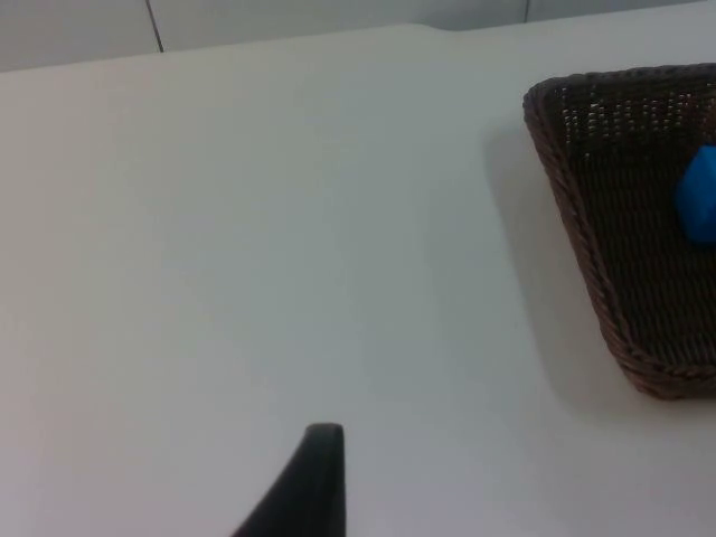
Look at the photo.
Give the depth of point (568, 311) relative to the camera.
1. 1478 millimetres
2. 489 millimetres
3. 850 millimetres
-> 2. 489 millimetres
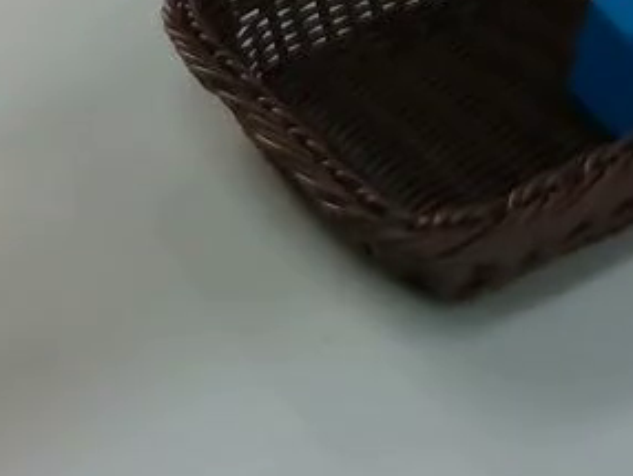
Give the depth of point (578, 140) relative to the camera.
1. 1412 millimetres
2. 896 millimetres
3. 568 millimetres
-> 3. 568 millimetres
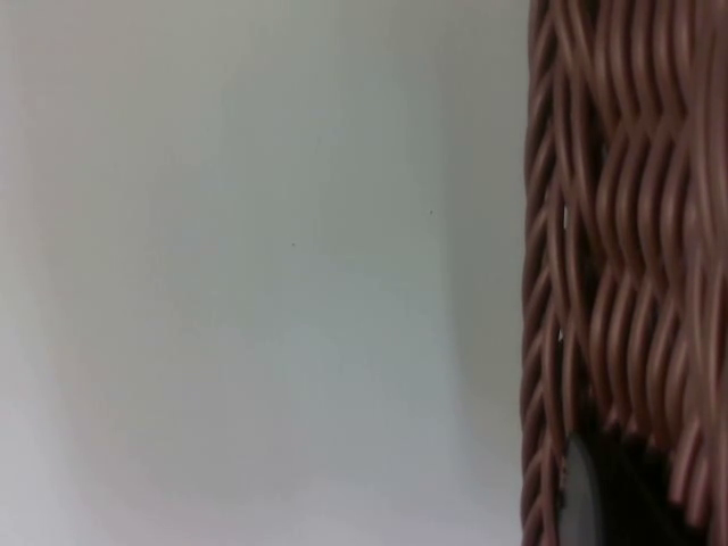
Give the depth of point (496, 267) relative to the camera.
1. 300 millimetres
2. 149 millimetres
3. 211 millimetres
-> 1. 300 millimetres
